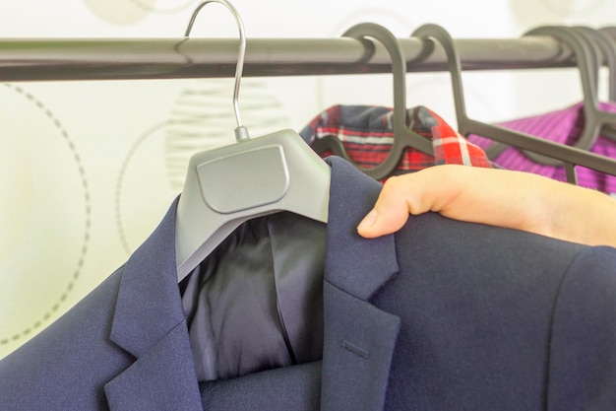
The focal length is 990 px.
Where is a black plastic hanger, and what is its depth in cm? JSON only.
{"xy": [399, 105], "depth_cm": 83.9}
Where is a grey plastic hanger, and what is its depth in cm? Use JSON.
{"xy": [461, 104], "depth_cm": 89.2}
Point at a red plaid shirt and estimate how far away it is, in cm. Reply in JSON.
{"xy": [380, 138], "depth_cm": 88.3}
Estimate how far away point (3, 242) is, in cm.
89.6
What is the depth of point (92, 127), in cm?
93.3
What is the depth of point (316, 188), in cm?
72.0
